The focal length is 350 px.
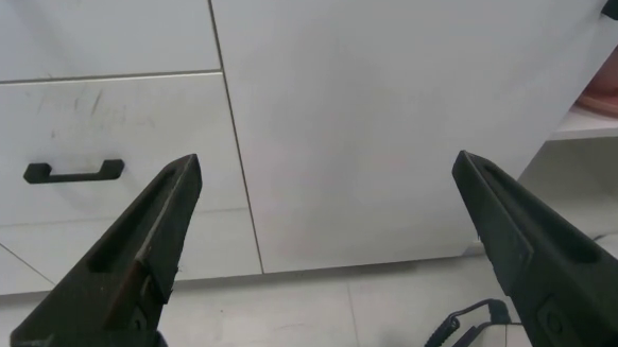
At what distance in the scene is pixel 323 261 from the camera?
65.1 cm

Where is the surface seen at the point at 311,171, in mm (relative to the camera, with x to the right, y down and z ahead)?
(2, -2, 450)

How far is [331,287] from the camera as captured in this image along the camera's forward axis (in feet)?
2.48

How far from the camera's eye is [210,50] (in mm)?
308

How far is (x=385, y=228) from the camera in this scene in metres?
0.59

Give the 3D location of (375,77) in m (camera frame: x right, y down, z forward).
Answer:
(0.066, -0.096, 0.355)

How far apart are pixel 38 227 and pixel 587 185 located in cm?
105.2

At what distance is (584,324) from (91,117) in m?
0.40

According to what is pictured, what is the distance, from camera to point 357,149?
0.43m

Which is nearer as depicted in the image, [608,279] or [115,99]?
[608,279]

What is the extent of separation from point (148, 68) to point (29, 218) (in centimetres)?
31.2

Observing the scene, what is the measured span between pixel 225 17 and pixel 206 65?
1.94 inches

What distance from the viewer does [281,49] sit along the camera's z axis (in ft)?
1.04

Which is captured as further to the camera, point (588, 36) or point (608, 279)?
point (588, 36)

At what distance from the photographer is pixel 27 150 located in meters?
0.37

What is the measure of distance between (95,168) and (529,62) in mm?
495

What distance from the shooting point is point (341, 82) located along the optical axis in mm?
353

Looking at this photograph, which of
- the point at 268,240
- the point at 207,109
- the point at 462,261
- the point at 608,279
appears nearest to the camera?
the point at 608,279

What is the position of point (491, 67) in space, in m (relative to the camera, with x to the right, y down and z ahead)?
(0.190, -0.111, 0.366)

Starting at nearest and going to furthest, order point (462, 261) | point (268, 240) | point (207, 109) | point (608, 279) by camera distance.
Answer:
point (608, 279) < point (207, 109) < point (268, 240) < point (462, 261)

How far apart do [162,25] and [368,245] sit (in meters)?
0.48

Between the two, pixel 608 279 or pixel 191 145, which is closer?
pixel 608 279

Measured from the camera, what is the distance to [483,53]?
1.154 ft
